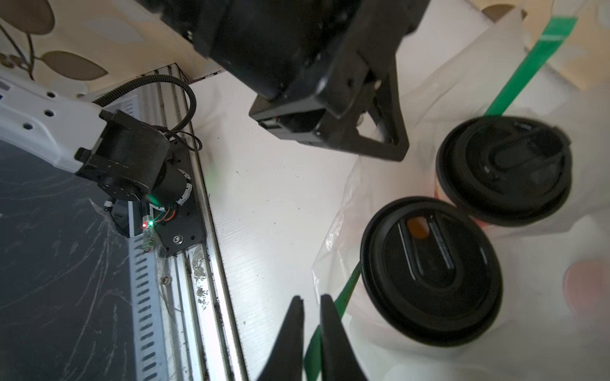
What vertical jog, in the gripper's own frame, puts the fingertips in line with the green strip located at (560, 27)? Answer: Shift 11.3 centimetres up.
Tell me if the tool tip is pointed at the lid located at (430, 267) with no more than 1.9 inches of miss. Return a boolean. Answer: False
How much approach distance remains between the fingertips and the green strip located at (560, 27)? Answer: About 10.6 centimetres, forward only.
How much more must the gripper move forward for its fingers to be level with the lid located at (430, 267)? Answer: Estimated 4.0 centimetres.
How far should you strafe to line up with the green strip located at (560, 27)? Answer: 16.2 centimetres to the right.
